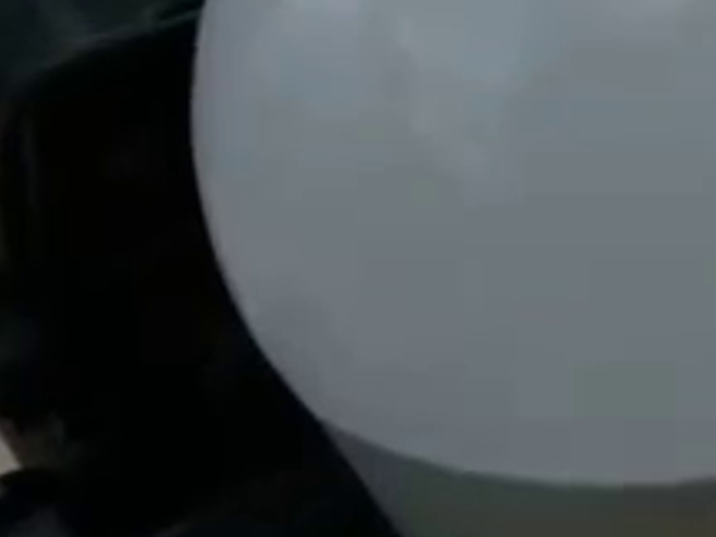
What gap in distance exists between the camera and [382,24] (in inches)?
2.40

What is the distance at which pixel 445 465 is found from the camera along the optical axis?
0.06 meters

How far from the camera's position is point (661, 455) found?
0.194 ft

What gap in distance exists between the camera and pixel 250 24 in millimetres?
66

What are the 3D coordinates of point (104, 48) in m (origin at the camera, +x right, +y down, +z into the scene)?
(-0.021, -0.019, 0.096)

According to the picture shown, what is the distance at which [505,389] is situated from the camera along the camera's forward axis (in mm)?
61

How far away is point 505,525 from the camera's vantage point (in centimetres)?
6.6

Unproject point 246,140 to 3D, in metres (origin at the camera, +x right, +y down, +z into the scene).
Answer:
(-0.006, -0.008, 0.066)

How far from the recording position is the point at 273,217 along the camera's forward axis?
66 mm

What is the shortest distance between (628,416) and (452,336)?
0.01 m

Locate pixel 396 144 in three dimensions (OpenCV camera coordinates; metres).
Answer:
(0.002, -0.007, 0.061)

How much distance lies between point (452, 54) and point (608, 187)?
1.1cm

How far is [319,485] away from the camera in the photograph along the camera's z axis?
89 millimetres

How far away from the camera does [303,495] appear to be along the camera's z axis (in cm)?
8.7
